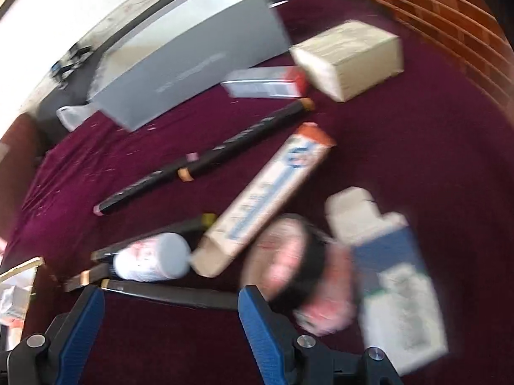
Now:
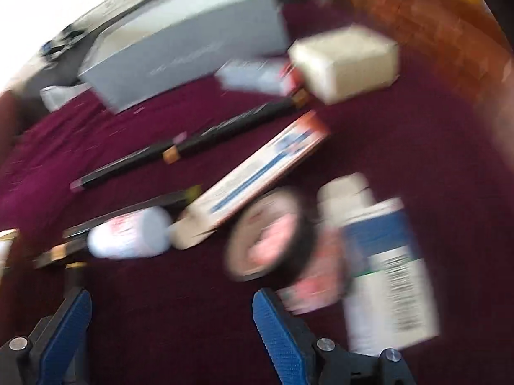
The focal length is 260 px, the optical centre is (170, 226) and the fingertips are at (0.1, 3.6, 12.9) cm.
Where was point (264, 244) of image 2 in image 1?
[276, 266]
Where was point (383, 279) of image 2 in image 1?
[391, 297]
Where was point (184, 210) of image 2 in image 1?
[202, 237]
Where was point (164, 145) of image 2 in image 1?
[178, 164]
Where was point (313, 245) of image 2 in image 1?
[323, 265]
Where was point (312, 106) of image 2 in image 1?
[318, 111]
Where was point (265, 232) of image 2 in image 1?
[277, 254]
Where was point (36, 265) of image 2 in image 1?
[65, 289]
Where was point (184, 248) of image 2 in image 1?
[205, 275]
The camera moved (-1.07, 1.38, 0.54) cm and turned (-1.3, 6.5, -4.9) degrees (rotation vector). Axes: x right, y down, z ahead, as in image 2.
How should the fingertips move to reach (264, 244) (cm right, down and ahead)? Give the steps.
In image 1: (276, 266)
Lens distortion: too large to triangulate
Estimated depth ≈ 14.4 cm
Right of the camera ≈ 5.5 cm
Down from the camera ≈ 1.1 cm
Offset = (right, down, depth) - fingertips = (5.5, 1.1, 14.4) - (0.1, 3.6, 12.9) = (5.4, -2.5, 1.5) cm
Between the fingers? no
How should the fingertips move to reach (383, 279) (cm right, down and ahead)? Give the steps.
In image 1: (391, 297)
Lens distortion: large, but it has little effect on this depth
With the camera's turn undone = (391, 297) rotated by (1.3, -6.5, 4.9) degrees = (338, 301)
Disparity in x = 338 - 383 = -45 px
Pixels from centre = 338 - 170 = 168 px
Depth = (focal length × move right - pixels from centre × move ahead) / disparity = (260 × (-1.07) - 168 × 0.54) / (-45) = (-278.2 - 90.72) / (-45) = -368.92 / (-45) = 8.2 cm
Right of the camera ≈ 9.2 cm
Down from the camera ≈ 2.3 cm
Offset = (right, down, depth) - fingertips = (9.2, 2.3, 8.2) - (0.1, 3.6, 12.9) = (9.1, -1.3, -4.7) cm
Between the fingers? no
